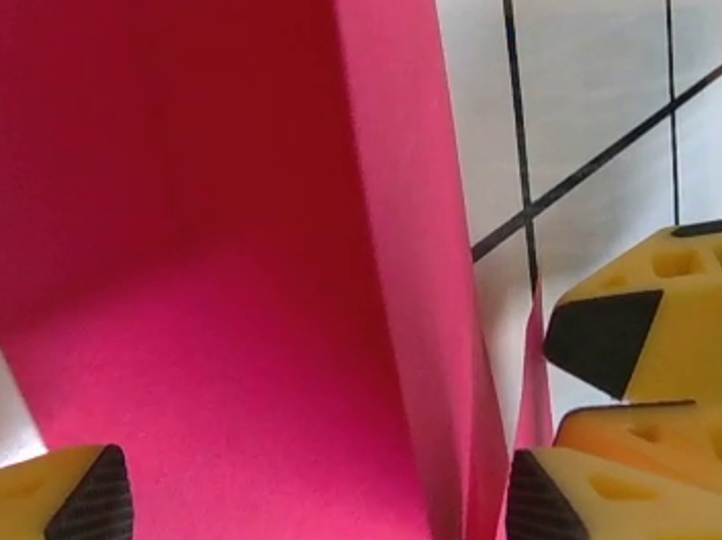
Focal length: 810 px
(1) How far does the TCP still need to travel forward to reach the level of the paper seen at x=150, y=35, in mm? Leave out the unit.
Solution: 39
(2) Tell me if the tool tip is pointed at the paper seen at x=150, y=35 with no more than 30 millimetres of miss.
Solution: No
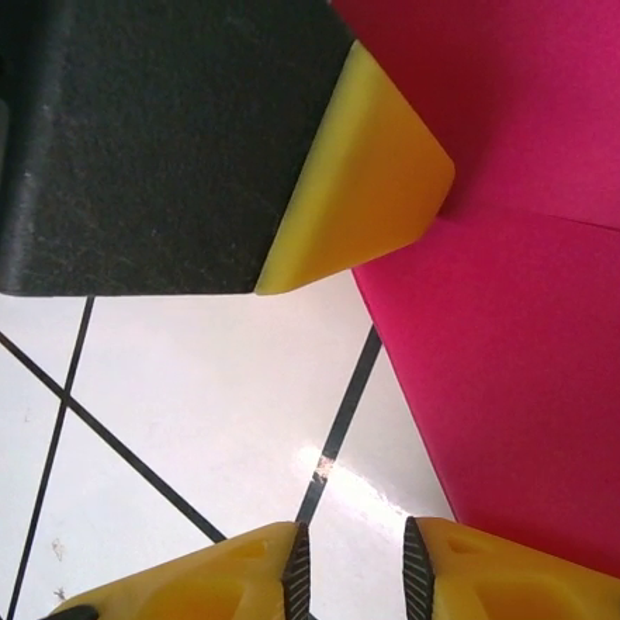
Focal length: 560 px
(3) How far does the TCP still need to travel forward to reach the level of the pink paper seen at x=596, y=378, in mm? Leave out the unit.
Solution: 13
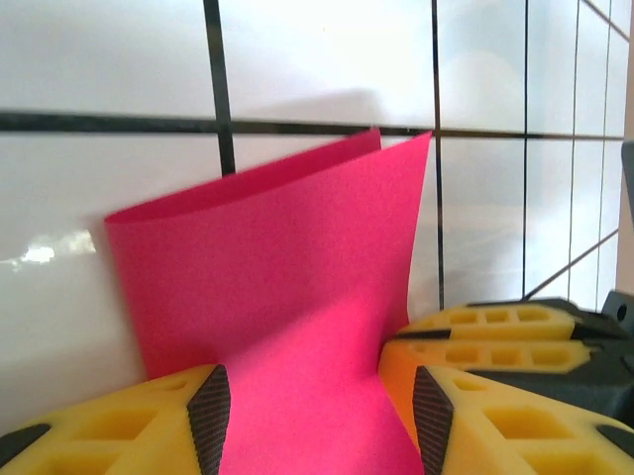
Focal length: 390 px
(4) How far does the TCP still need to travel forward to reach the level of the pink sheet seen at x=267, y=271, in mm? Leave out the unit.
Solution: 17
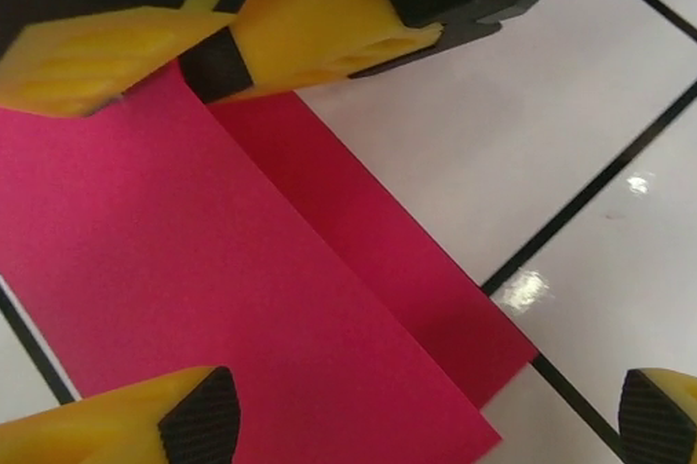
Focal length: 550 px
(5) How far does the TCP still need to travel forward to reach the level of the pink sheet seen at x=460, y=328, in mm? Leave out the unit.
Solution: 44
